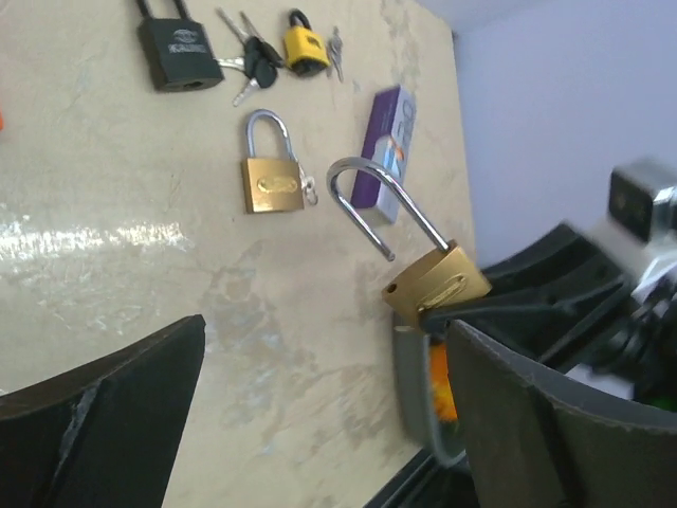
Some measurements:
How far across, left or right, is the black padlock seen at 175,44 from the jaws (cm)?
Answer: Left by 12.2 centimeters
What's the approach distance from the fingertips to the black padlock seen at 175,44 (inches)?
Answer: Approx. 10.0 inches
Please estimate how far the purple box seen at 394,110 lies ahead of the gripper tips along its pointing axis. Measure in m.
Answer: Approx. 0.416 meters
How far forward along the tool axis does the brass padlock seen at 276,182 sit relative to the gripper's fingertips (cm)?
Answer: Approx. 24.1 centimeters
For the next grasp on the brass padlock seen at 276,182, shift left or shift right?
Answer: Left
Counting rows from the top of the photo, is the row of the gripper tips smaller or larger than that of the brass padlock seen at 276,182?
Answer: Larger
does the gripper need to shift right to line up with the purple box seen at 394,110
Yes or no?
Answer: Yes
